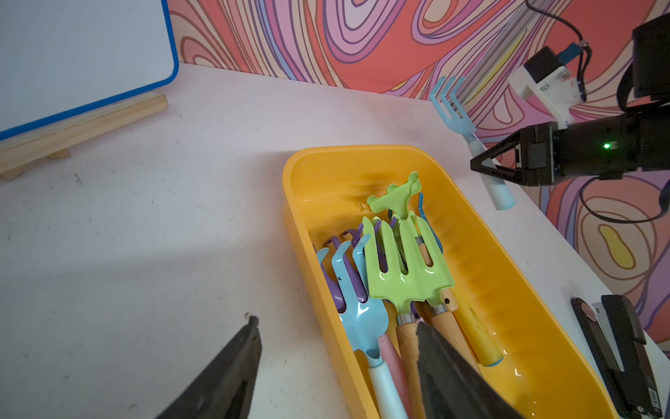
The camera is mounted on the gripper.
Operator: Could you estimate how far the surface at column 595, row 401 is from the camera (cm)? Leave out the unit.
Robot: 22.6
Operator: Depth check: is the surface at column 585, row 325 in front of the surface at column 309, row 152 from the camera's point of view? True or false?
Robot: false
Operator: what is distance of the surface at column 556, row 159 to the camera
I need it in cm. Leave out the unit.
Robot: 27.7
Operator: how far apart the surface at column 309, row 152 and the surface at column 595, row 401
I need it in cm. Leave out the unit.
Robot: 36.2
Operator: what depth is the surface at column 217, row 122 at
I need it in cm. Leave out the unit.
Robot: 31.9
